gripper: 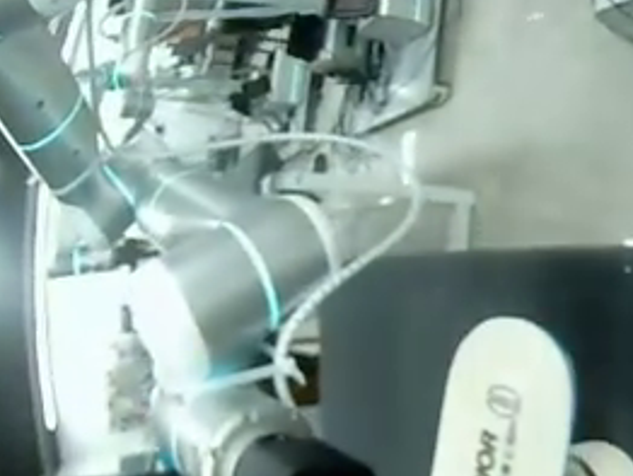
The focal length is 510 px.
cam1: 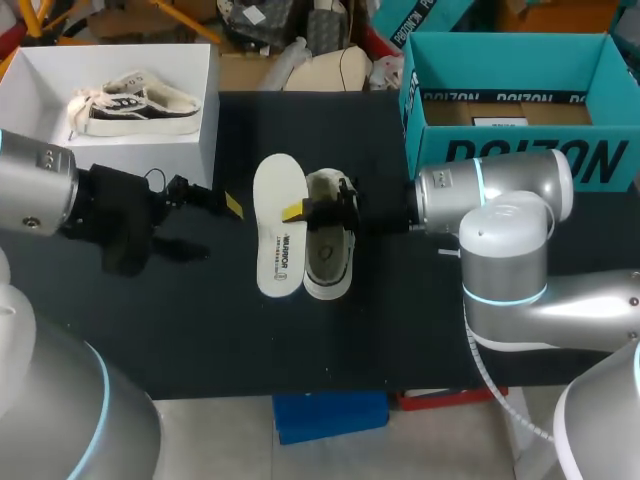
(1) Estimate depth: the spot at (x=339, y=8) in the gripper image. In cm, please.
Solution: ~180 centimetres
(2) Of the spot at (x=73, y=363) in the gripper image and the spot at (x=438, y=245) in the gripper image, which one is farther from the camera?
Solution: The spot at (x=73, y=363) in the gripper image
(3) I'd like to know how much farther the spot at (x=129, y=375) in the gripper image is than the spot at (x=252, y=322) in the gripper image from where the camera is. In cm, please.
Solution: ~468 centimetres
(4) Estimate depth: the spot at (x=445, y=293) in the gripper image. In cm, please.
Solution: ~50 centimetres
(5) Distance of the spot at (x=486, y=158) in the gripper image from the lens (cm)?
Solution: ~160 centimetres
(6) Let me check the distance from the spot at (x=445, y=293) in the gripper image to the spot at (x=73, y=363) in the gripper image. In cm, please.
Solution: ~525 centimetres
